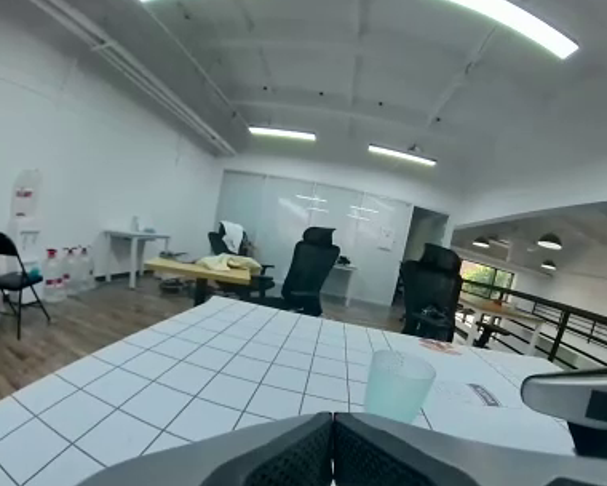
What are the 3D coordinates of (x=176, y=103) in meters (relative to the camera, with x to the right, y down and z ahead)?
(-1.962, -2.219, 3.468)

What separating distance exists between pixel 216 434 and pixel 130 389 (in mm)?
138

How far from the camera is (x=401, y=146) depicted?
203.18 inches

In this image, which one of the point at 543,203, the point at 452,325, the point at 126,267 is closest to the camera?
the point at 452,325

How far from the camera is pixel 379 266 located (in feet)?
16.674

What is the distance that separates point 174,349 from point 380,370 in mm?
346

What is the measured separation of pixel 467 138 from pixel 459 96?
1.113m

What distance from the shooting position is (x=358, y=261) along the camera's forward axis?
5.150 m

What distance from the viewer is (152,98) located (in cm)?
348.1

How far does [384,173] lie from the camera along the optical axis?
5177mm

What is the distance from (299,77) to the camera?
4.061m

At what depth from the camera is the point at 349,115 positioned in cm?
451.1

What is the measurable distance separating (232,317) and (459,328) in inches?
174.51

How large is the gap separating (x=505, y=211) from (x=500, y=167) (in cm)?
92.8

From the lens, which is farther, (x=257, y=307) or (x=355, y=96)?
(x=355, y=96)

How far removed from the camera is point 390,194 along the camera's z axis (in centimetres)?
514.2

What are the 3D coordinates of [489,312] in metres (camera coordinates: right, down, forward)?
(1.814, 0.609, 1.877)

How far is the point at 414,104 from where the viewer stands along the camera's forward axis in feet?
12.745

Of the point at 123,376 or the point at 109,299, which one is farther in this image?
the point at 109,299

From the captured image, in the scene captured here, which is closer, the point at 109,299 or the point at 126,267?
the point at 109,299

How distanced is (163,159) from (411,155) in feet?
13.870

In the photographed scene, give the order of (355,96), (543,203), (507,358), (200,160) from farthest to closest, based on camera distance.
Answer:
(200,160) → (355,96) → (543,203) → (507,358)

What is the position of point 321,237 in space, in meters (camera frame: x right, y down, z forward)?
(0.159, -0.052, 2.119)
